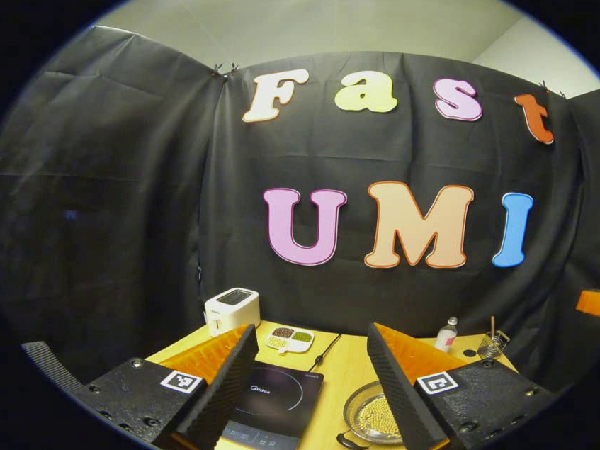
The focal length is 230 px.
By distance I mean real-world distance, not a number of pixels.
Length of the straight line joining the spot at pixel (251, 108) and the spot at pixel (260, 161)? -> around 0.308 meters
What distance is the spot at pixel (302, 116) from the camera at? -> around 0.779 meters
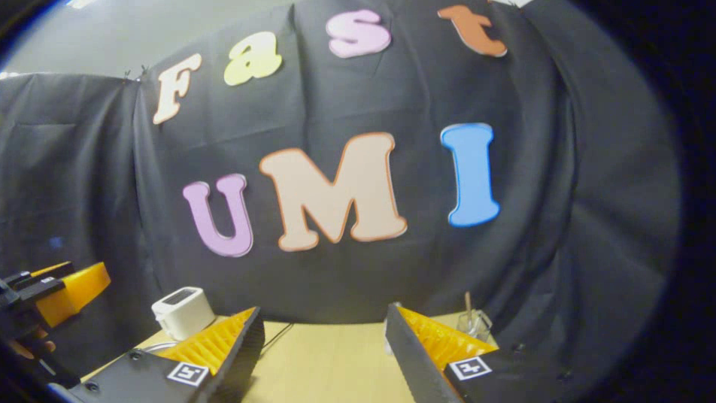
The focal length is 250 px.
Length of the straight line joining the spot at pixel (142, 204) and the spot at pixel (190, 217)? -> around 0.255 meters
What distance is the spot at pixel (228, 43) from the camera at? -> around 0.587 meters
